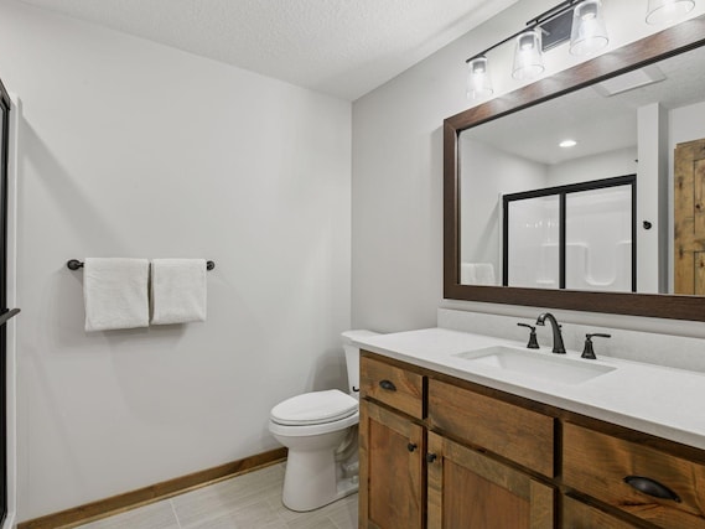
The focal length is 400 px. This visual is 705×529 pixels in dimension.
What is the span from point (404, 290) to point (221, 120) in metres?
1.42

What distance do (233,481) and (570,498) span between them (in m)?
1.84

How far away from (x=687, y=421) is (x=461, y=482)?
65cm

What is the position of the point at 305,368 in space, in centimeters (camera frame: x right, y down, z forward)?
(-30, 67, 255)

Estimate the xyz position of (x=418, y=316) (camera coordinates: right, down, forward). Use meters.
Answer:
(0.37, 0.29, 2.23)

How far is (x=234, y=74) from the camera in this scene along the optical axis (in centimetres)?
228

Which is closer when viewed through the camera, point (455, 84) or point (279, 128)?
point (455, 84)

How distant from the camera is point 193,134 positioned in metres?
2.15

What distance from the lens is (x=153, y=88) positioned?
2046mm

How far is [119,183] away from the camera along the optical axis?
1958mm

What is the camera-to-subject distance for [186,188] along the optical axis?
213 centimetres

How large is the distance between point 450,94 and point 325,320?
155 centimetres

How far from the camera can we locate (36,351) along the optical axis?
1.78 meters

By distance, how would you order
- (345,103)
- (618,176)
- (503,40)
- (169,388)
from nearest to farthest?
(618,176) < (503,40) < (169,388) < (345,103)

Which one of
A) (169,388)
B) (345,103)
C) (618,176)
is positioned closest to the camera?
(618,176)

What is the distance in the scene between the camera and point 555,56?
158 cm

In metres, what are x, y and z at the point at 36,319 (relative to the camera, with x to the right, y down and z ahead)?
(-1.40, 0.24, 1.78)

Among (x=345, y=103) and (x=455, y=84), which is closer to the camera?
(x=455, y=84)

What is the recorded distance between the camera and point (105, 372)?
6.33 feet

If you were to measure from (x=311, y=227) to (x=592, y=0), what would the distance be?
1770 mm

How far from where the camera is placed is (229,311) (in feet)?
7.45

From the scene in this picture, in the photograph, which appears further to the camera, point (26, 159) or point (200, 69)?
point (200, 69)

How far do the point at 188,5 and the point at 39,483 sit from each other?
2214 millimetres
